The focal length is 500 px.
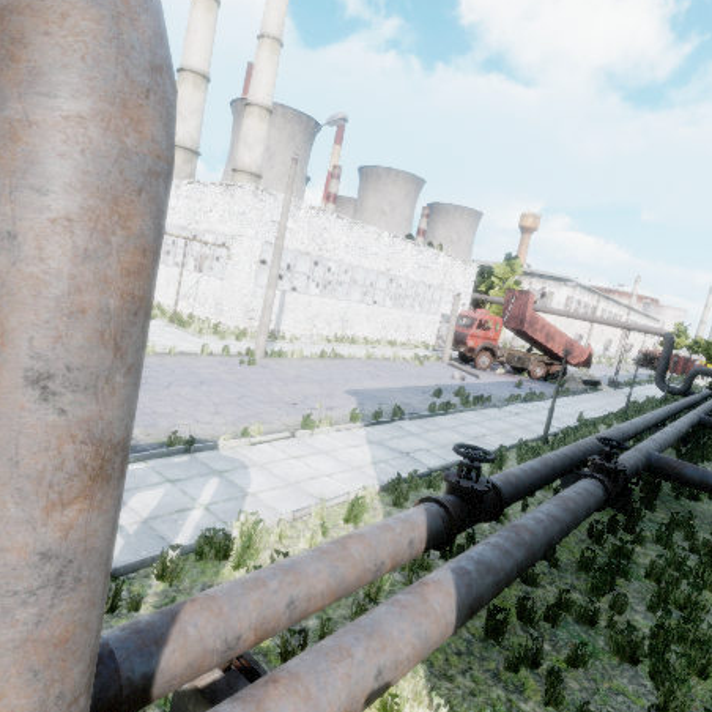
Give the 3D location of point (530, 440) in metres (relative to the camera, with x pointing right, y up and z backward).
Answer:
(5.88, -2.82, -16.98)

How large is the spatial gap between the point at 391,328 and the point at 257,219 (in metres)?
15.1

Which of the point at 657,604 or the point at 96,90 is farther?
the point at 657,604

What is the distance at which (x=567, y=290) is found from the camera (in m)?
63.9

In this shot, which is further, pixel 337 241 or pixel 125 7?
pixel 337 241

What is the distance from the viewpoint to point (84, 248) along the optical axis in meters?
1.59

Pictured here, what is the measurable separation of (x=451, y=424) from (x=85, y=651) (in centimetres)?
1599

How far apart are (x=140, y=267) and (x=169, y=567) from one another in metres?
5.62

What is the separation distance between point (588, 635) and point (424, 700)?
3.31 meters

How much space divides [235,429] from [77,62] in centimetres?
1145

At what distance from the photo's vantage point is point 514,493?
8.71m

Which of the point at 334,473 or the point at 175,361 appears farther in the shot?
the point at 175,361

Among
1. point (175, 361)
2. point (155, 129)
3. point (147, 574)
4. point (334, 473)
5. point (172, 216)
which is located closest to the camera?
point (155, 129)

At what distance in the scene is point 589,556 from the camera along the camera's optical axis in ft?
28.7

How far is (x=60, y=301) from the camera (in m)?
1.59

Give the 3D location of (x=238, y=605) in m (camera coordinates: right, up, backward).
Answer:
(-0.98, -2.08, -4.29)

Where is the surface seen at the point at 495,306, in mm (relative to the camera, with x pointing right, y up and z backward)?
(13778, 4958, -49366)

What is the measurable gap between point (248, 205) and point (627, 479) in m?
22.0

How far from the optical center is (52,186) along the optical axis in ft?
5.00

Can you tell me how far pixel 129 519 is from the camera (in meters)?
7.57

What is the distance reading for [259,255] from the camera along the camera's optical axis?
27.5 m

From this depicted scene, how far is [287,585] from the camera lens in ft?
15.4

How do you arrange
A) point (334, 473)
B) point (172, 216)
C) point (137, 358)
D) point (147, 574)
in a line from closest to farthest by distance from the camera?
point (137, 358), point (147, 574), point (334, 473), point (172, 216)
